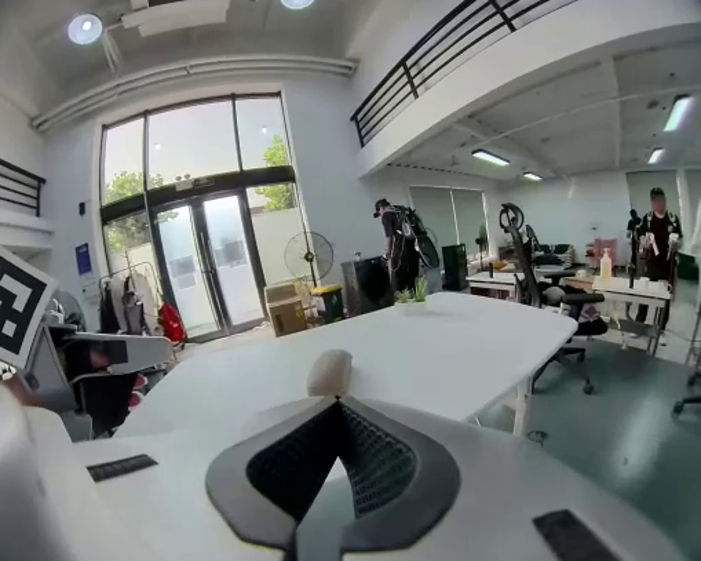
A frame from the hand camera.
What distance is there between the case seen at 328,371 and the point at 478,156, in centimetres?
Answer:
That's roughly 407.3 cm.
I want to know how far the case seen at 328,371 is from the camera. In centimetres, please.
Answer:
Around 36.1 cm.
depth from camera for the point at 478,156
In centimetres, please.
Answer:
294.0 cm, roughly.
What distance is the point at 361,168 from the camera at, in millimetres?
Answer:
3645 mm, roughly.
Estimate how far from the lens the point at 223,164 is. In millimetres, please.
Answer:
Close to 2924 mm.
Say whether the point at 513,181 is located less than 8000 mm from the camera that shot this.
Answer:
Yes.
